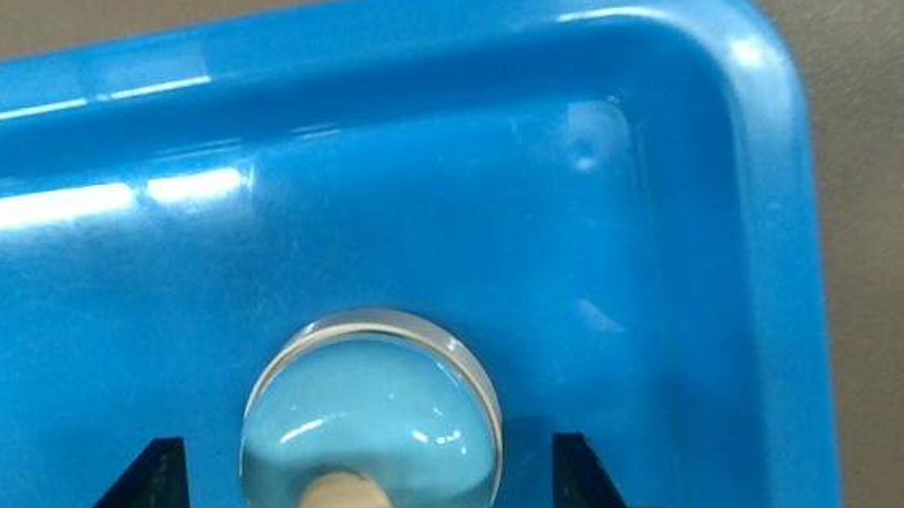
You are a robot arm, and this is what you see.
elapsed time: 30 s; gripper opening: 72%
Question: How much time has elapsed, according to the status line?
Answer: 30 seconds

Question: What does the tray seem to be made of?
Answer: It seems to be made of glossy plastic.

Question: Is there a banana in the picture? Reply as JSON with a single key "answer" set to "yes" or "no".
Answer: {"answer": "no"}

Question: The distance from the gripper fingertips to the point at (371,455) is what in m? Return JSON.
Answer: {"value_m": 0.041}

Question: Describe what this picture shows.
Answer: A shiny, light-blue round object with a pale rim and a beige knob sits in a blue tray on a brown surface, with dark gripper tips on either side at the bottom edge.

